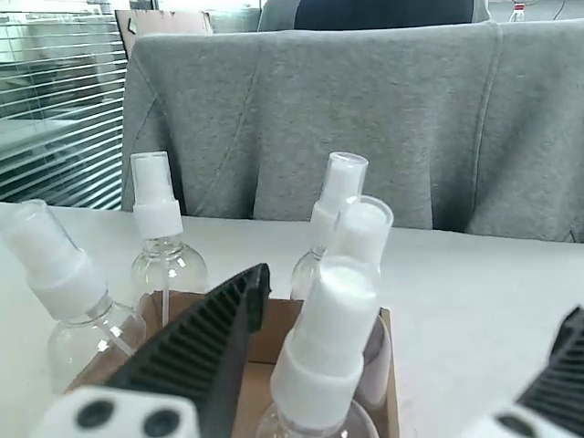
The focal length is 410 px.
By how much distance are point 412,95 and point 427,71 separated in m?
0.024

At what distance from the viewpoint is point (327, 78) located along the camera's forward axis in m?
0.397

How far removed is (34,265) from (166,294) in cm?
9.1

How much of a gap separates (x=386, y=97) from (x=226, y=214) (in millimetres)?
236

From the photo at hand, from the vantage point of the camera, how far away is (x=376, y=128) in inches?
16.31

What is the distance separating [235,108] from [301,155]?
0.086 metres

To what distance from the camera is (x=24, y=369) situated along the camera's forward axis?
28.4cm

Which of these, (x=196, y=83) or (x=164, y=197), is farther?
(x=196, y=83)

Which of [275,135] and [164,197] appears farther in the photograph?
[275,135]

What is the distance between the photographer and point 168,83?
17.64 inches

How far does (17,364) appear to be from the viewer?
287 millimetres

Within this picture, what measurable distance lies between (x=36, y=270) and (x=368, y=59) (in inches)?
12.70

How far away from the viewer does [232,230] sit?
1.560 ft

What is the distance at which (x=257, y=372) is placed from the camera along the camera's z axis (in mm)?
287

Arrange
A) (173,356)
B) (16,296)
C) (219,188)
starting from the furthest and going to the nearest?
1. (219,188)
2. (16,296)
3. (173,356)

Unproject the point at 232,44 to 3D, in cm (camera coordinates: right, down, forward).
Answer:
(-6.5, -17.0, 40.2)

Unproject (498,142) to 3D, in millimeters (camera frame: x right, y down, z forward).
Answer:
(194, -74, 401)

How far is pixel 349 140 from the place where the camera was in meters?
0.425

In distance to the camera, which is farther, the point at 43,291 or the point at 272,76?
the point at 272,76

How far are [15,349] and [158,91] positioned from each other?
0.289 m

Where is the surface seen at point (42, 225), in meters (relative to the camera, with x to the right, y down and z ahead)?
(-0.103, 0.003, 0.166)

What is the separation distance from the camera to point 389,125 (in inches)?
16.18

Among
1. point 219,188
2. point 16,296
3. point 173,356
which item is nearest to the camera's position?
point 173,356
